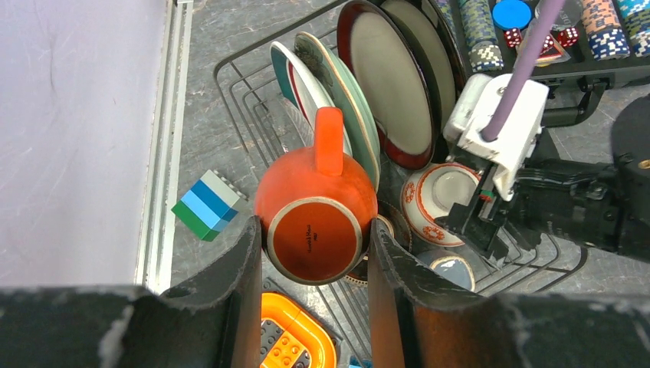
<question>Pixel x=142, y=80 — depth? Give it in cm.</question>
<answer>Looks like 53.3 cm.</answer>
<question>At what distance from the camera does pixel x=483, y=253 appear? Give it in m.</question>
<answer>I'd estimate 0.253 m.</answer>
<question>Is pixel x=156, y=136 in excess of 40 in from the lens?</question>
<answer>no</answer>
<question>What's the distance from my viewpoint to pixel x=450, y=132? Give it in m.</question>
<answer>Looks like 0.199 m.</answer>
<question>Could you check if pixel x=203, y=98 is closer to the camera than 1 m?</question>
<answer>yes</answer>
